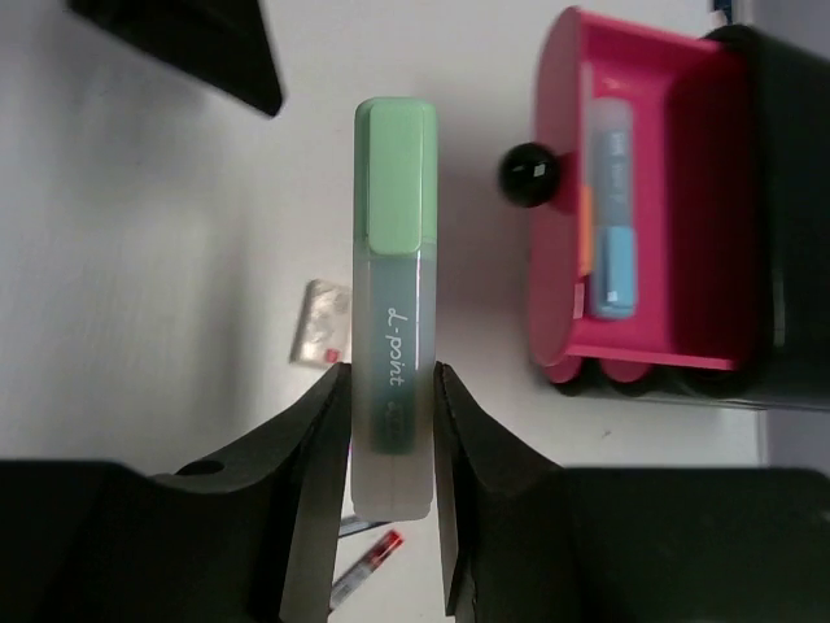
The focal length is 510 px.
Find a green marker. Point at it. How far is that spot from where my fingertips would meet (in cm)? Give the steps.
Where the fingertips would meet: at (393, 376), depth ≈ 14.9 cm
Green marker: at (396, 129), depth ≈ 13.3 cm
Forward = object depth - fingertip depth = 13.3 - 14.9 = -1.6 cm
Right of the fingertips ≈ 0.1 cm
Down from the fingertips ≈ -6.6 cm
Total distance = √(forward² + right² + down²) = √((-1.6)² + 0.1² + (-6.6)²) = 6.8 cm
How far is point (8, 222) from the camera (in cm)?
28.5
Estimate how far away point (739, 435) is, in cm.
45.0
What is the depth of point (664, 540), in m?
0.03
